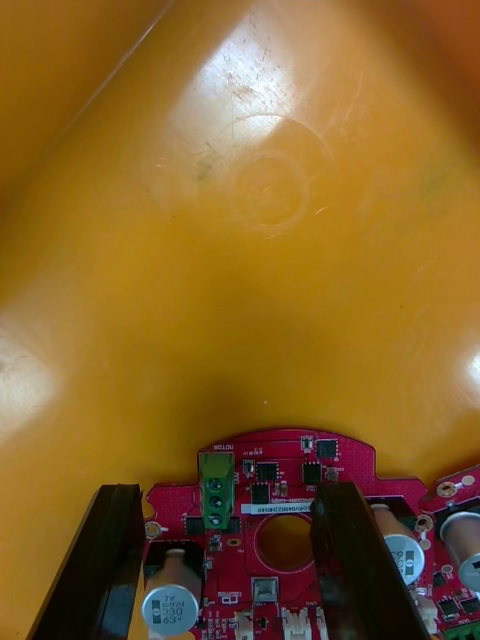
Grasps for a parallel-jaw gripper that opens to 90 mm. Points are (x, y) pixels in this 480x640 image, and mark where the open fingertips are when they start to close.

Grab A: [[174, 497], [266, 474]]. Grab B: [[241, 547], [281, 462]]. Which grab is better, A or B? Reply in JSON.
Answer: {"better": "A", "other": "slips"}

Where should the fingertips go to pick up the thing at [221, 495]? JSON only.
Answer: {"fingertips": [[167, 492], [271, 478]]}

